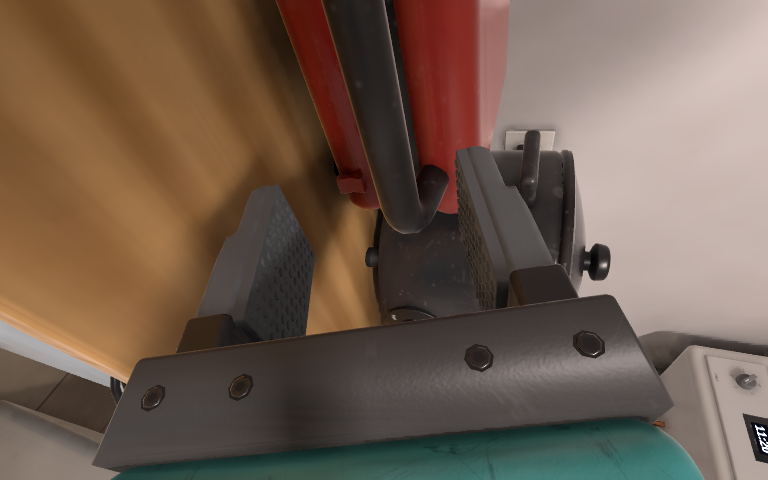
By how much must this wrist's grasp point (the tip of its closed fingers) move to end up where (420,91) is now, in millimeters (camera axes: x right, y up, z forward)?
(24, 73, 73)

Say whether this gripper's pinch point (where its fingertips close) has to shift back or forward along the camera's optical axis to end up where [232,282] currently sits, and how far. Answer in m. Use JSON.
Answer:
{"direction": "back", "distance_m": 0.038}

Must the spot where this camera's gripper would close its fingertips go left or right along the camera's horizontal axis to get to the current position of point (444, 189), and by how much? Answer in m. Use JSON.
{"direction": "right", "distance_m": 0.043}

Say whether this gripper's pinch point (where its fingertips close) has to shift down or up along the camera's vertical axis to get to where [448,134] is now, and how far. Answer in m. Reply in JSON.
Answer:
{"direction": "up", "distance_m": 0.053}

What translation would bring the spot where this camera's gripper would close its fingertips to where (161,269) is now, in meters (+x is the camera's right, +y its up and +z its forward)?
(-0.098, -0.025, 0.031)

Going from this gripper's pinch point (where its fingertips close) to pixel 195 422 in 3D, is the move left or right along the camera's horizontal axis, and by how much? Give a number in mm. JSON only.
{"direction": "left", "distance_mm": 30}

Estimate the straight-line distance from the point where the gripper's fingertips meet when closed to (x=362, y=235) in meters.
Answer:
0.24

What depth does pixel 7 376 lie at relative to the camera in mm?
813

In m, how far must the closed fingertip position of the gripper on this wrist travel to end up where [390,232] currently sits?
0.24

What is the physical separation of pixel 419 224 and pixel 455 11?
10.7 centimetres

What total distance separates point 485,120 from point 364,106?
0.13 m

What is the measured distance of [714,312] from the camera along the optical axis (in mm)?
856

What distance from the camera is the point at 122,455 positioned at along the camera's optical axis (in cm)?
6.2

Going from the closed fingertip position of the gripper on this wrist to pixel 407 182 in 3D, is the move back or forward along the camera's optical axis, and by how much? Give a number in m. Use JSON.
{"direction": "forward", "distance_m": 0.048}

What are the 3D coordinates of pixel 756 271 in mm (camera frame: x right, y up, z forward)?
(762, -64, 733)

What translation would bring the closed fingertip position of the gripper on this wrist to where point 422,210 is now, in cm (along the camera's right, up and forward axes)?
(2.5, 0.5, 7.6)

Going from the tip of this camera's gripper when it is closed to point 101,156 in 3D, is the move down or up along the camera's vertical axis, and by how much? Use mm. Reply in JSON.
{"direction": "up", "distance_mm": 20}

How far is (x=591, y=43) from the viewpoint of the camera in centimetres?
52.2

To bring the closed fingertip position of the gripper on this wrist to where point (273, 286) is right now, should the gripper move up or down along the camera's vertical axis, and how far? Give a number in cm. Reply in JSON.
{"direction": "down", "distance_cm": 2.5}
